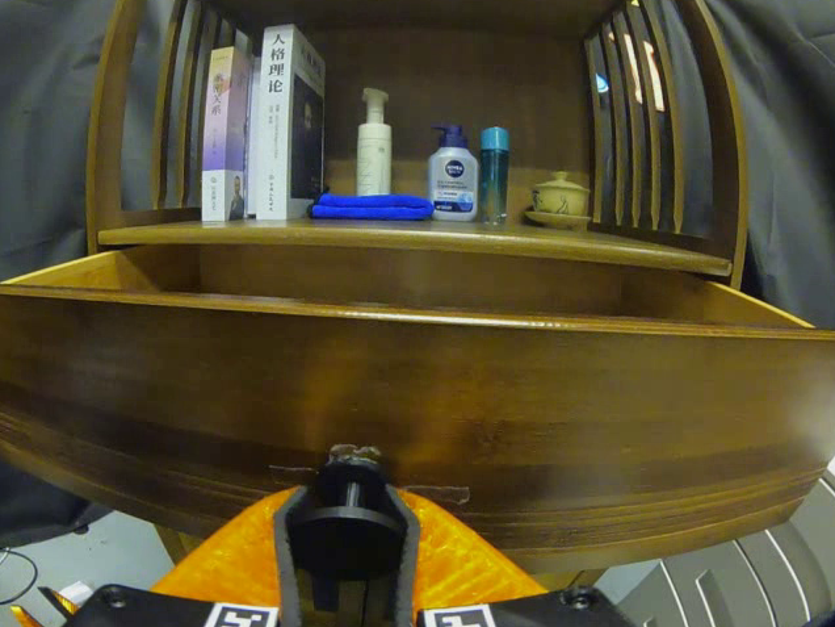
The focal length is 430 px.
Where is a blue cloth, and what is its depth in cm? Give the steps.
Position in the image: (338, 205)
Edge pixels: (313, 206), (432, 208)
Size in the image = sqrt((432 - 313)^2 + (208 - 206)^2) = 119 px
Physical size ≈ 13.3 cm
Distance from the camera = focal length * physical size / size in the image = 430 * 13.3 / 119 = 48.1 cm
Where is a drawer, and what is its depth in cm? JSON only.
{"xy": [617, 409], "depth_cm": 13.6}
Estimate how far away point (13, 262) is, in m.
0.645
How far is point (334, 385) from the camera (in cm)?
14.5
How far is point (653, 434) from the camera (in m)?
0.138
